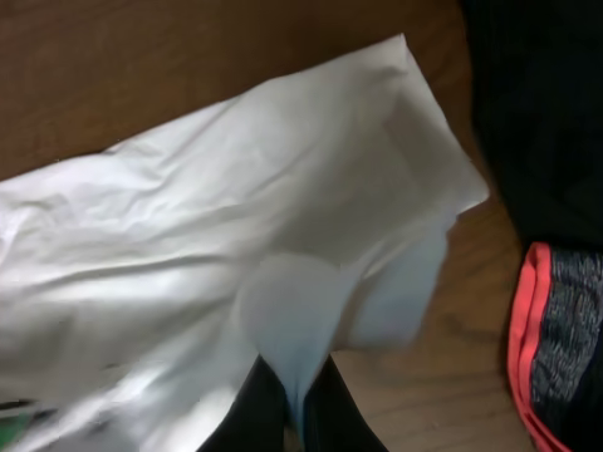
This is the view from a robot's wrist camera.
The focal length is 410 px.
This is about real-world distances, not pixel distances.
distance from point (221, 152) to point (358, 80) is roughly 12.7 cm
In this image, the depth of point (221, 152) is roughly 33.7 cm.
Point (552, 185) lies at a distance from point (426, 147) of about 10.0 cm.
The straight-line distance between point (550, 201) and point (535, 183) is 1.7 cm.
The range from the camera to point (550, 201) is 31.2 cm.
